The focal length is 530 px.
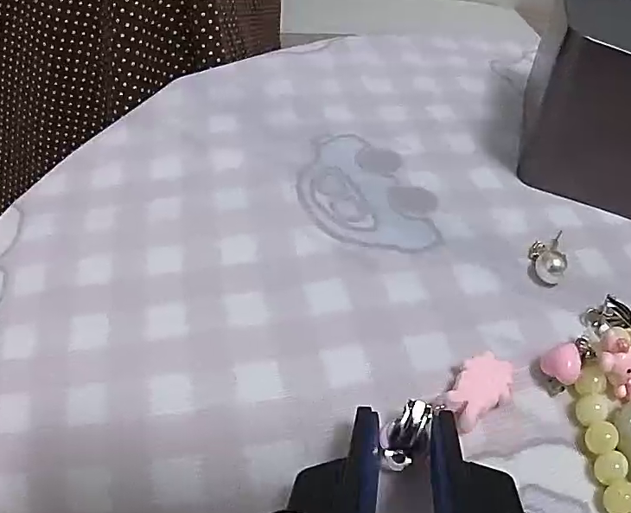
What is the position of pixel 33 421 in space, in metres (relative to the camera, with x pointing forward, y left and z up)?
(0.127, 0.080, -0.043)

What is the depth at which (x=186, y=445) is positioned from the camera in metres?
0.126

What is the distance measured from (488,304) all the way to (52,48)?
22.38 inches

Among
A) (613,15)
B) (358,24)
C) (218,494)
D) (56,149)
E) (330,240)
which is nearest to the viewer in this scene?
(218,494)

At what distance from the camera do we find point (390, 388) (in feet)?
0.456

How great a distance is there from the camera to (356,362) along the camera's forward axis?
144 millimetres

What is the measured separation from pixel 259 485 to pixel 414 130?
0.527ft

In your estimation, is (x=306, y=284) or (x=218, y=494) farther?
(x=306, y=284)

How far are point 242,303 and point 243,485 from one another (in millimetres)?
56

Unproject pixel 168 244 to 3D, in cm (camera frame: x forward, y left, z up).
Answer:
(17.2, 4.9, 0.4)

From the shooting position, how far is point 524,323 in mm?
155

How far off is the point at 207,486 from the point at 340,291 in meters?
0.070

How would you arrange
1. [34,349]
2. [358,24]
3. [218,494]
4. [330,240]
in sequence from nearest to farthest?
[218,494], [34,349], [330,240], [358,24]

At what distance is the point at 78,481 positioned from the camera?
117mm

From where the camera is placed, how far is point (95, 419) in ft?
0.424

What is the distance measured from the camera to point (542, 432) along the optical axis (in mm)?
129

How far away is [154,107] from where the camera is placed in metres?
0.227

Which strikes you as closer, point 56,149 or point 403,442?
point 403,442

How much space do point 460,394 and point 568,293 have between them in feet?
0.200

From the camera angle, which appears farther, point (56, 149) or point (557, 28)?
point (56, 149)

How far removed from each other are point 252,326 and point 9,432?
7.8cm

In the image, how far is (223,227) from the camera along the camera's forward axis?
0.585ft

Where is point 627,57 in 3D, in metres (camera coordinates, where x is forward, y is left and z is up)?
(0.149, -0.103, 0.071)
